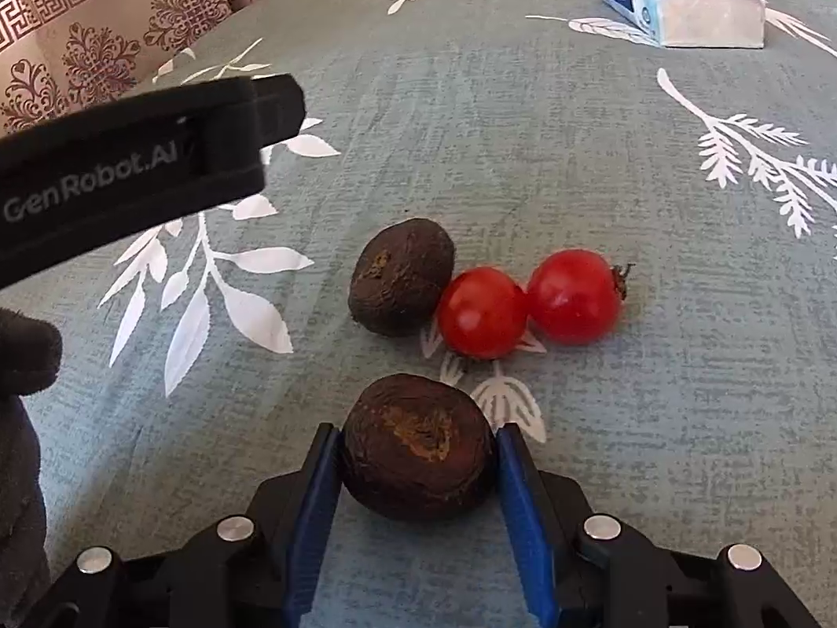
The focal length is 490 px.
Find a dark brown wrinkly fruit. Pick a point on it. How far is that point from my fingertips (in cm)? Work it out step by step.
Where the fingertips would meet: at (417, 451), depth ~ 12.9 cm
Dark brown wrinkly fruit: at (417, 442), depth ~ 10.8 cm
Forward = object depth - fingertip depth = 10.8 - 12.9 = -2.1 cm
Right of the fingertips ~ 0.0 cm
Down from the fingertips ~ -0.8 cm
Total distance = sqrt(forward**2 + right**2 + down**2) = sqrt((-2.1)**2 + 0.0**2 + (-0.8)**2) = 2.2 cm
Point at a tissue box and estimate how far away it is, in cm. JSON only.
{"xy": [723, 12], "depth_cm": 22.3}
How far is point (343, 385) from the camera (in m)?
0.154
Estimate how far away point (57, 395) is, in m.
0.176
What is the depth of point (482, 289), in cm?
13.6
